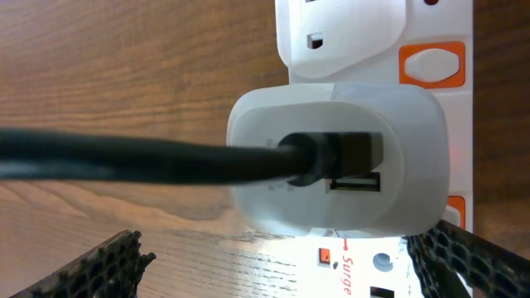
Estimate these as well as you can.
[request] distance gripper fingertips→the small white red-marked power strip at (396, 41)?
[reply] 0.087 m.
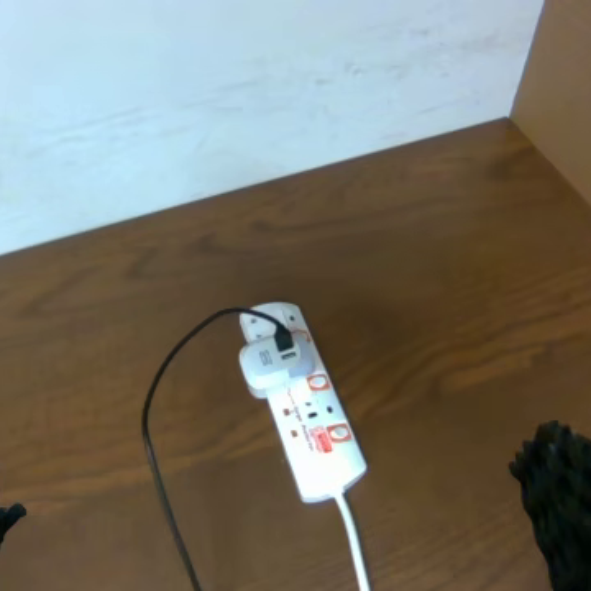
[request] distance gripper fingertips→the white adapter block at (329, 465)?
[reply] 0.411 m.
